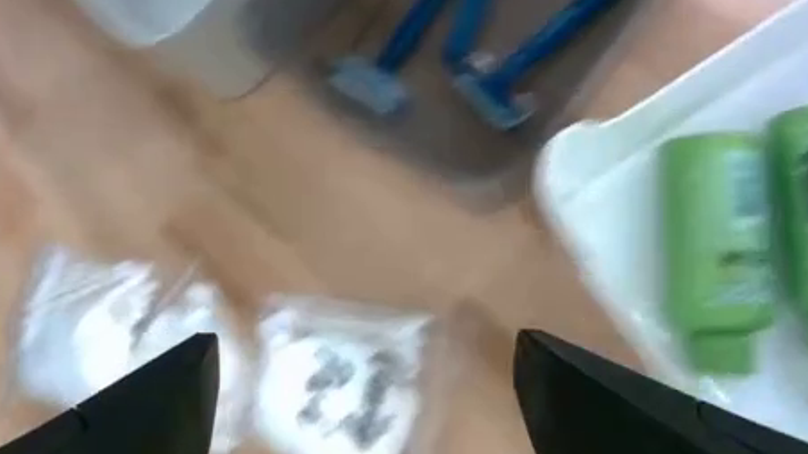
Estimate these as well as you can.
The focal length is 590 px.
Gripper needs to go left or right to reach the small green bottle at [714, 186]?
right

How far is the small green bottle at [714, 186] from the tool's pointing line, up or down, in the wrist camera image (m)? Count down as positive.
-0.004

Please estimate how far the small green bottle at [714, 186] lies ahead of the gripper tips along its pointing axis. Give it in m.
0.133

